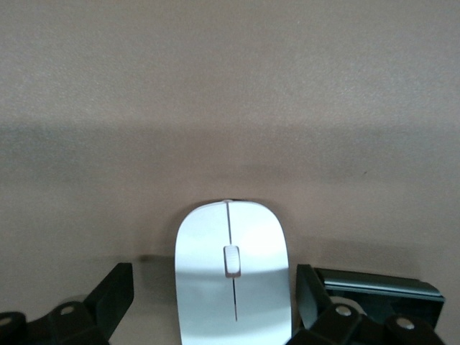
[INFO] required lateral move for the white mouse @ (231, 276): right
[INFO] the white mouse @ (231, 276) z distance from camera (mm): 134
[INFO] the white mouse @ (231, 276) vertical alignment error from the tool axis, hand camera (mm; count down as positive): -16
